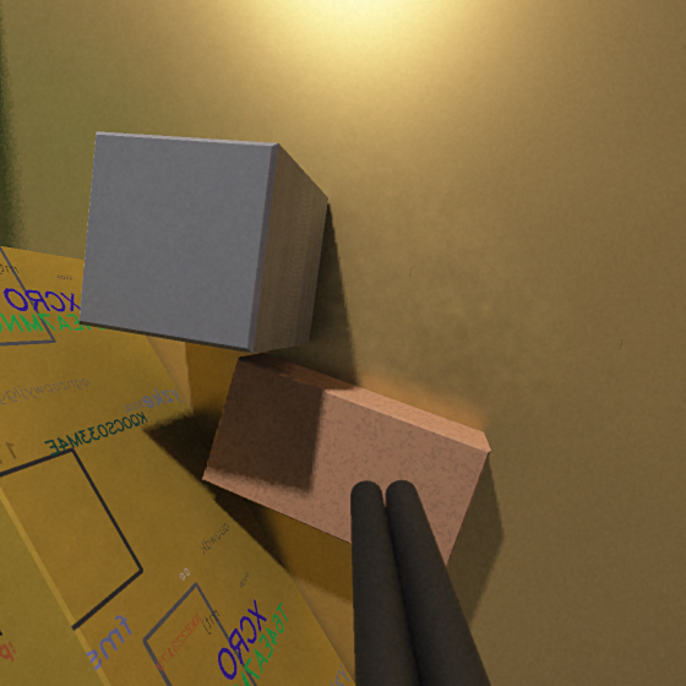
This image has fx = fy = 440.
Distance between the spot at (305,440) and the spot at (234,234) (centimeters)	8
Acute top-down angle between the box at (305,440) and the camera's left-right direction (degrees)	18
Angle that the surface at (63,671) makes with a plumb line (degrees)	90
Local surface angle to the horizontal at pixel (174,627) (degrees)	90
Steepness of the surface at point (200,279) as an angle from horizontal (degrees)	0
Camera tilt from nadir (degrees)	13
